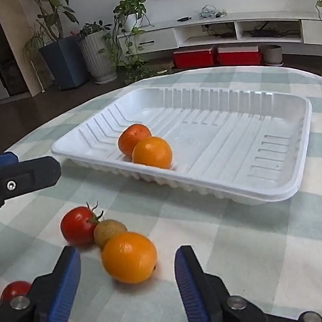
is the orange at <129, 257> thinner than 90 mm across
Yes
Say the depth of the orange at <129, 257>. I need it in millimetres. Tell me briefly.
Depth: 164 mm.
